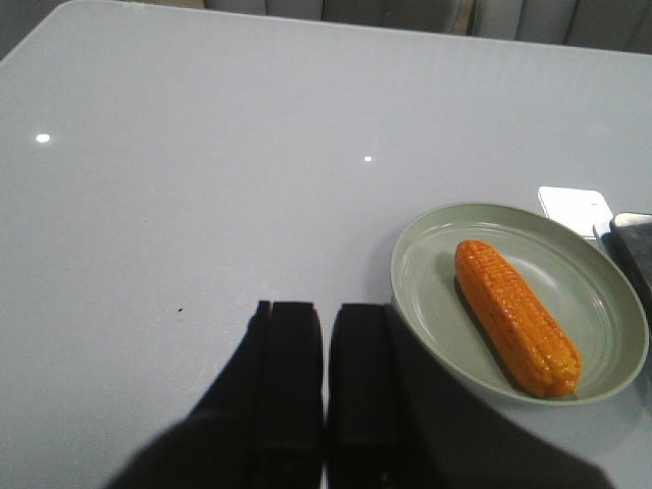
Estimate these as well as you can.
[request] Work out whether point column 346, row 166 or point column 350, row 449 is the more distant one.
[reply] Point column 346, row 166
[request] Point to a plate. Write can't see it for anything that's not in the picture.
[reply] column 428, row 295
